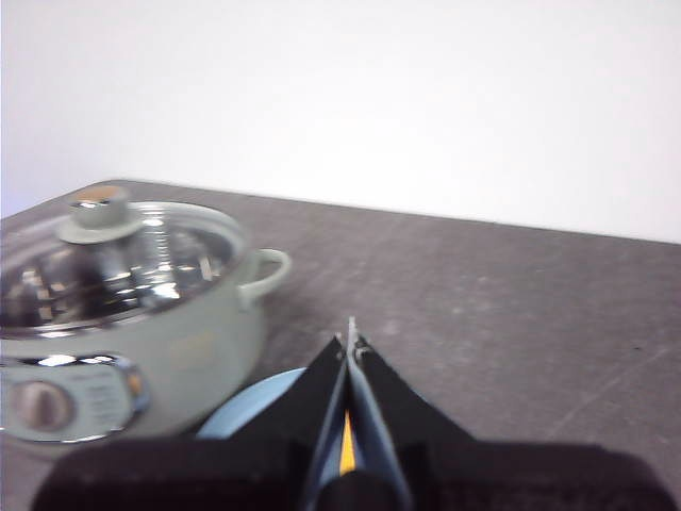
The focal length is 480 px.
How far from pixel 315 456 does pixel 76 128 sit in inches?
45.89

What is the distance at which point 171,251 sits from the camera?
0.520 meters

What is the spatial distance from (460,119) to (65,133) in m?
0.856

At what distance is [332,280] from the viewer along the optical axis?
2.134ft

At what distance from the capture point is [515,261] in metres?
0.676

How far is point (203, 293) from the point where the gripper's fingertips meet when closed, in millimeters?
261

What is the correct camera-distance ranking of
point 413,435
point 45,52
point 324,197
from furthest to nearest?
point 45,52 > point 324,197 > point 413,435

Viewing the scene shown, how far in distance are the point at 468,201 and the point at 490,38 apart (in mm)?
248

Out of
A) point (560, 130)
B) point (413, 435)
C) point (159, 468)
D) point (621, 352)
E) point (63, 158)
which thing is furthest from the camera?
point (63, 158)

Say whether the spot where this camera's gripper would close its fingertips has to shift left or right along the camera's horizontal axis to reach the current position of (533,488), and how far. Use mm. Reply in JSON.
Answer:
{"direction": "right", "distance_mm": 20}

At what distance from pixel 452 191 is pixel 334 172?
0.215m

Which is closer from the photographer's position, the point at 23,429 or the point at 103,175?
the point at 23,429

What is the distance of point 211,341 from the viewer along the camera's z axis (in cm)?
38.4

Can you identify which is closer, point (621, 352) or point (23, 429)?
point (23, 429)

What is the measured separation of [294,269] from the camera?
67.8cm

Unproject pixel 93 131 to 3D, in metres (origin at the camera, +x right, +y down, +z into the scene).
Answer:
(-0.546, -0.261, 1.029)

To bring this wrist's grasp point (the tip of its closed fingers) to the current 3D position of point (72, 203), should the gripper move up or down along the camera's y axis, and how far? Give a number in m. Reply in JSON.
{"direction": "up", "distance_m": 0.067}

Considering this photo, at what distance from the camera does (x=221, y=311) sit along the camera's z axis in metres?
0.386

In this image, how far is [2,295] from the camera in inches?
16.89

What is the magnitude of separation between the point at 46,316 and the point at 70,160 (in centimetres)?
75.7

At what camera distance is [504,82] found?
69.6cm

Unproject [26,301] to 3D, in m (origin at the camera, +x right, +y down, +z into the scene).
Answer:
(-0.301, 0.045, 0.449)

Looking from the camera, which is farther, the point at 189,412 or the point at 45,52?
the point at 45,52

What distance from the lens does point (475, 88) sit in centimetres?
71.5

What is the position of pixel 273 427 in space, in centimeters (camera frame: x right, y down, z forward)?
(-1.3, 3.0, 8.2)

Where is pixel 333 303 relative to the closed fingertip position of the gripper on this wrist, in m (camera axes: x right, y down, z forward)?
(-0.019, 0.037, 0.464)

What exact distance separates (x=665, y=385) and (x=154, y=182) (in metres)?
0.969
